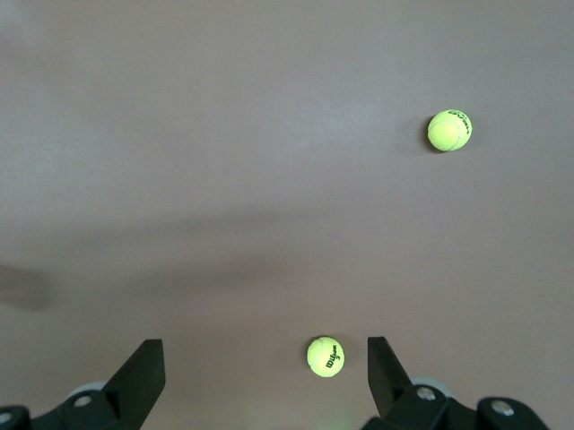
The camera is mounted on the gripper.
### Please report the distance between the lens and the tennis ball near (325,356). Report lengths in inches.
~24.0 inches

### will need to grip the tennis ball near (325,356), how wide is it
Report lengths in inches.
~2.7 inches

